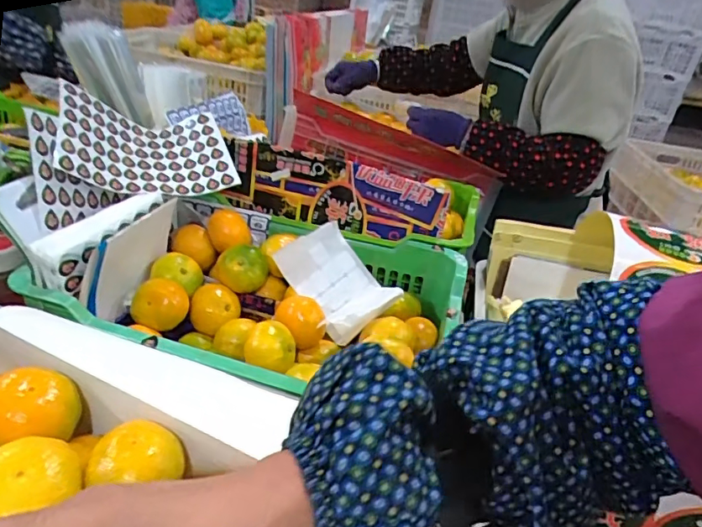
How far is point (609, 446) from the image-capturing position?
10.73 inches

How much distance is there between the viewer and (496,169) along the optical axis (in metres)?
1.064

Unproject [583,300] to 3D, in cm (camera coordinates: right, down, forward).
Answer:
(14.2, 2.2, 31.1)

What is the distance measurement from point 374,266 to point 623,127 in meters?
0.632

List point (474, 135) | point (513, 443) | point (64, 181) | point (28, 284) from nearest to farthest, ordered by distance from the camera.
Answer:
point (513, 443), point (28, 284), point (64, 181), point (474, 135)

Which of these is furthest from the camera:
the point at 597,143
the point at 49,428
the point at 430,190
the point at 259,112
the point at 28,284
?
the point at 259,112

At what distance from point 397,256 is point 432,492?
50.8cm

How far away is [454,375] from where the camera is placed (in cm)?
27.5

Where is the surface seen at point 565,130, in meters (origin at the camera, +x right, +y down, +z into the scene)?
(0.428, -0.265, 1.016)

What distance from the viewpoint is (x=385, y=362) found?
255 mm

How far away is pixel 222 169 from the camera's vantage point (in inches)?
28.38

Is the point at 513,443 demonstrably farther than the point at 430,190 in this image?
No

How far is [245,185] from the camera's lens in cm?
79.0

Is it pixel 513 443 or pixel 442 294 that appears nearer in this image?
pixel 513 443

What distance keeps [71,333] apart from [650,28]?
105.63 inches

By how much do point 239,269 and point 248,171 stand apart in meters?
0.185

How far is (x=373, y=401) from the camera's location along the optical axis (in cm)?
23.9

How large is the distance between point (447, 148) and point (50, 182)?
76.0cm

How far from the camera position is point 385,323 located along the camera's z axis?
0.611 metres

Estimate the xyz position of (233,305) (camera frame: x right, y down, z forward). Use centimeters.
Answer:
(-15.6, 5.6, 67.3)

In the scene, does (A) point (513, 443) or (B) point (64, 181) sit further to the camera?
(B) point (64, 181)

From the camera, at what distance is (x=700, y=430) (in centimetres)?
23.2

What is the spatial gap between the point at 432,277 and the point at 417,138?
1.522ft
